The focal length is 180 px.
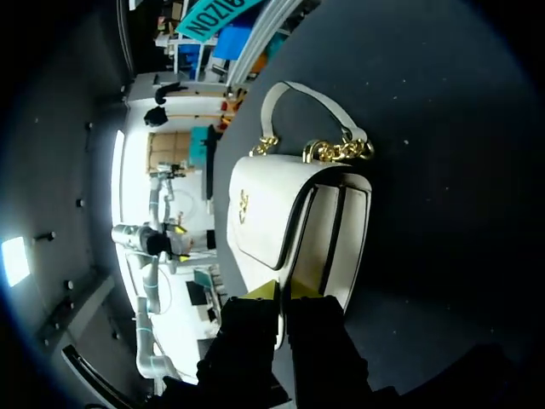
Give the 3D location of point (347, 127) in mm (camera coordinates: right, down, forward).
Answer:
(46, -59, 111)

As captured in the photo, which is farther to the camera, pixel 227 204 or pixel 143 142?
pixel 143 142

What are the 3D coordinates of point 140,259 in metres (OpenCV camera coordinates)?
(-0.578, 0.194, 0.547)

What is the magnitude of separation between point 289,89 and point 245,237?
196mm

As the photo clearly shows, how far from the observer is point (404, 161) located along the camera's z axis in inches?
3.45

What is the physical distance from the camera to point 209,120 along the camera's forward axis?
2.916 meters

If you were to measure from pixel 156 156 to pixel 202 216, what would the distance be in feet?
4.909

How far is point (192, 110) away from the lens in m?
2.755

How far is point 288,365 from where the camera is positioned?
0.234 metres

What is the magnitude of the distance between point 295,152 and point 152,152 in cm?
359.6

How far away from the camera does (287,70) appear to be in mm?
199

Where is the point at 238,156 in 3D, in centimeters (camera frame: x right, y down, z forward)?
(-11.1, -13.9, 42.9)

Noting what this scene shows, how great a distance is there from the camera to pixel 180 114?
8.696 ft

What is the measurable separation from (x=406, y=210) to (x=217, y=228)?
844mm

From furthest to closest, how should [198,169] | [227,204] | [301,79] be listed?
[198,169]
[227,204]
[301,79]

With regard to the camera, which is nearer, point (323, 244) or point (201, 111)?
point (323, 244)

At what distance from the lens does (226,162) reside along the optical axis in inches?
22.38

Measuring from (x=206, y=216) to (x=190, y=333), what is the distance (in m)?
2.718

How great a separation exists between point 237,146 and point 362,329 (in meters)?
0.458

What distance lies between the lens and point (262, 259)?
0.115 meters

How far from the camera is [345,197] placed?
11.1 cm

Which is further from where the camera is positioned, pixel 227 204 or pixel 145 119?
pixel 145 119

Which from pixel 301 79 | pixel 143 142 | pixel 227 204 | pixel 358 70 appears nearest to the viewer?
pixel 358 70
